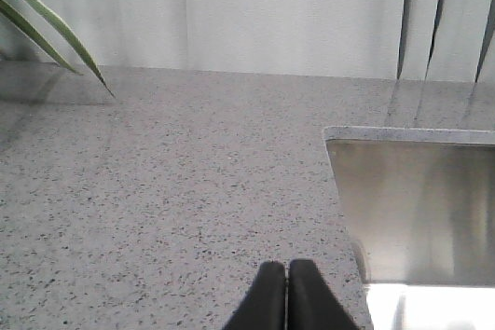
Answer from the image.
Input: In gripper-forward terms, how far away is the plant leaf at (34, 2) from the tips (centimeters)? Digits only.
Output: 33.7
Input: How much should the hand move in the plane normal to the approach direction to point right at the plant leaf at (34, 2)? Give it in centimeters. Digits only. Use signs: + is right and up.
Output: [-21.4, 6.3]
